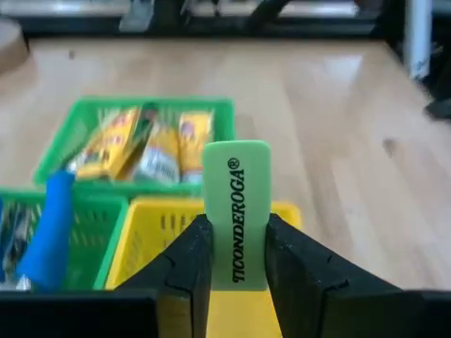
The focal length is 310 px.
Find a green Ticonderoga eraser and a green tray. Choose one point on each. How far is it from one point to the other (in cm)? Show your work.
Green Ticonderoga eraser: at (236, 160), depth ≈ 9.2 cm
Green tray: at (79, 125), depth ≈ 28.1 cm
Gap across the image ≈ 13.3 cm
Depth gap = 28.1 - 9.2 = 18.9 cm
Total distance = √(gap across the image² + depth gap²) = √(13.3² + 18.9²) = 23.1 cm
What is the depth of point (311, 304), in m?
0.065
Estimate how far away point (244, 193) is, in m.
0.093
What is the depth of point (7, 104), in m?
0.394
